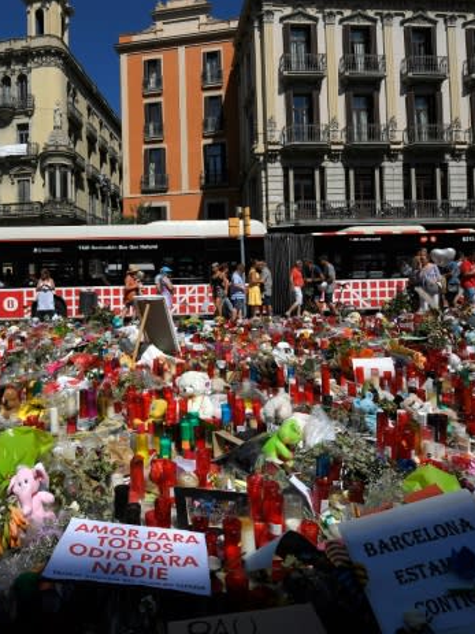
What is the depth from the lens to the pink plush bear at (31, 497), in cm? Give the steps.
Edges: (23, 466), (40, 524)
Real size parallel to the image plane ≈ 34.0 cm
Size in the image = √((40 - 23)² + (524 - 466)²) = 60 px
Focal length ≈ 510 px
Depth = focal length × real size / size in the image = 510 × 34.0 / 60 = 289.0 cm
